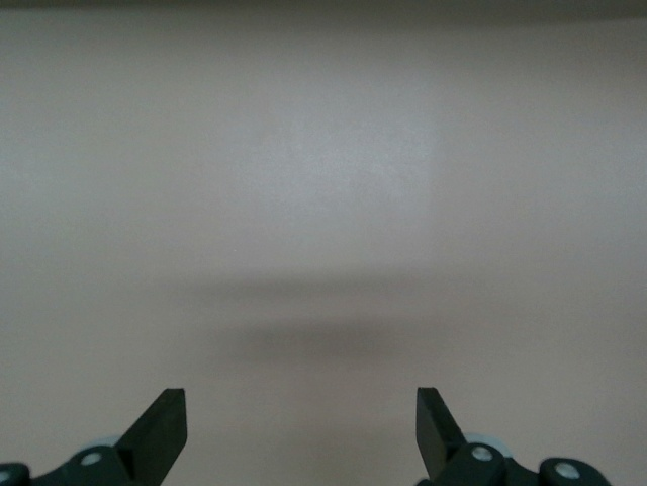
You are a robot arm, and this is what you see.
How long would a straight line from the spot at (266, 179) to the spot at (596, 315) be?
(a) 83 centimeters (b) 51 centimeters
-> b
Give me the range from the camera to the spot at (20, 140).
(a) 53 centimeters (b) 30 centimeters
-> a
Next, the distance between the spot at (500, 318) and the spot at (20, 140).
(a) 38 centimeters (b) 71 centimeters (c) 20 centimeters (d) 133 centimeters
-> b
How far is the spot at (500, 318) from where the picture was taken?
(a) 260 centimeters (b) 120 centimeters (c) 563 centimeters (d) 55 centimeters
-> d
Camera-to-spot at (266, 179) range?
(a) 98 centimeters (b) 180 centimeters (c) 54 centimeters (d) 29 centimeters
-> c
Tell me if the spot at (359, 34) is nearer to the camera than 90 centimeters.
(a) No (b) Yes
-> b
